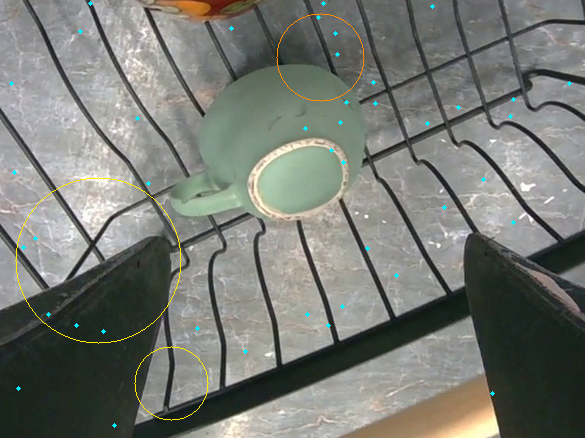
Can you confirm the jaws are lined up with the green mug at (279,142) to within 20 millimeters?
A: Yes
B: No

B

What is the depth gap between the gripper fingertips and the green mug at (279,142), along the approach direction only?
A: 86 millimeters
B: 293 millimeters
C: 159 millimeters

A

